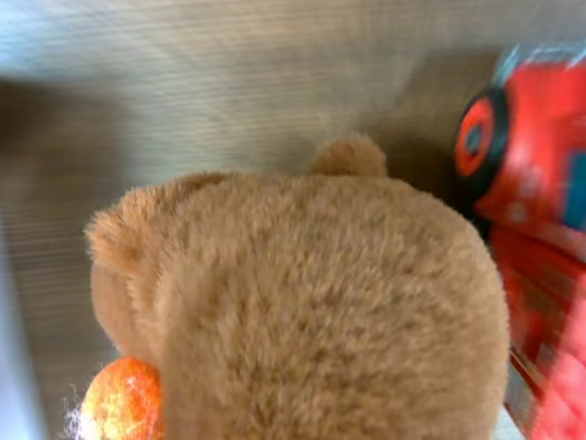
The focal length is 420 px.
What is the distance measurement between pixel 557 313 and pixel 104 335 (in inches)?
5.80

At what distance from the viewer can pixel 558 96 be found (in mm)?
94

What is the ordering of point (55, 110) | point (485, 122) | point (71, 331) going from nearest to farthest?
point (485, 122), point (55, 110), point (71, 331)

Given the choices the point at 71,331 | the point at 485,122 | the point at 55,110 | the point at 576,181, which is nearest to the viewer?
the point at 576,181

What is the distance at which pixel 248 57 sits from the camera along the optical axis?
0.130 m

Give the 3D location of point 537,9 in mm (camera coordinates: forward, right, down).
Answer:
(125, 76, -65)

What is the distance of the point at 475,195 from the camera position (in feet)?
0.377

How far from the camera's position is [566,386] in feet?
0.288

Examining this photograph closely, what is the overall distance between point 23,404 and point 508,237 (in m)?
0.177

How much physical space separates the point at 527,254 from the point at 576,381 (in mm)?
29

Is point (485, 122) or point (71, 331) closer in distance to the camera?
point (485, 122)

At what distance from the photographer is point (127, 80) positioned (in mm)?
132

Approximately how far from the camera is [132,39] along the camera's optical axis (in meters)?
0.129

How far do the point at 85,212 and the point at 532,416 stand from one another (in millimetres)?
145

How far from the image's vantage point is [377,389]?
0.056m

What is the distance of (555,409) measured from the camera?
90mm

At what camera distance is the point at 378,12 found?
0.125m

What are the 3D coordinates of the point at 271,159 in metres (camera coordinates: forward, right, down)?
(0.139, -0.007, -0.020)

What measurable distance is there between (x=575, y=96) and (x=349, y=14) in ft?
0.222

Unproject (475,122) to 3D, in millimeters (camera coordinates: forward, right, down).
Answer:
(116, 52, -28)

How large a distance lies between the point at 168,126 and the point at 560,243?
0.115 m

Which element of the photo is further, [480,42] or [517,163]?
[480,42]

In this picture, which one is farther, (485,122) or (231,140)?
(231,140)
